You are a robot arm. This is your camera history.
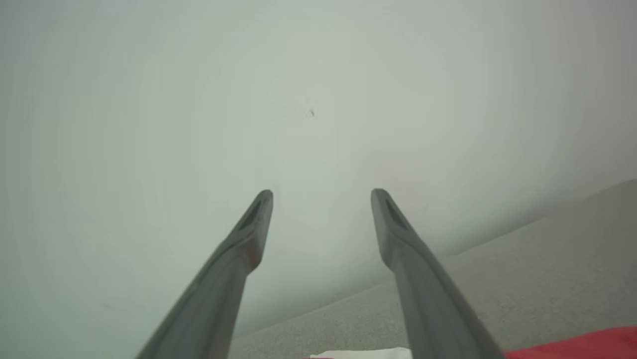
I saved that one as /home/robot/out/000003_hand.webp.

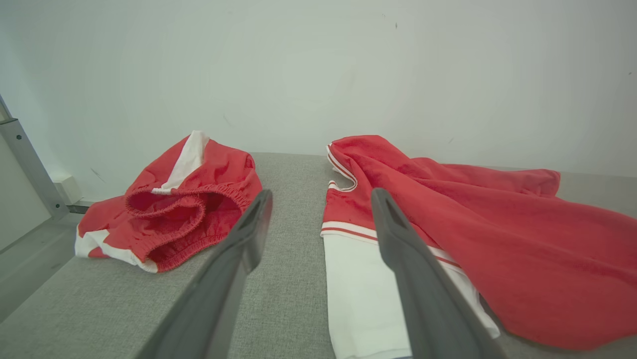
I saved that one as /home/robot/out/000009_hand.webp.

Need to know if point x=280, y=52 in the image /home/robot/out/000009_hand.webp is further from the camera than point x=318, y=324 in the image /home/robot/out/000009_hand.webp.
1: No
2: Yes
2
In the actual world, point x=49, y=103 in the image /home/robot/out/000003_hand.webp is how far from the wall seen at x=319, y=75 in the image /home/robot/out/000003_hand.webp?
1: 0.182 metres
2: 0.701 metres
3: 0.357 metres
3
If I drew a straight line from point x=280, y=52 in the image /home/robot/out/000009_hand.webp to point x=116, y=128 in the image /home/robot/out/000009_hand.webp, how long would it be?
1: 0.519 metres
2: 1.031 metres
1
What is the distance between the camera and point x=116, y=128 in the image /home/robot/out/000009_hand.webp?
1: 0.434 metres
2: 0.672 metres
2
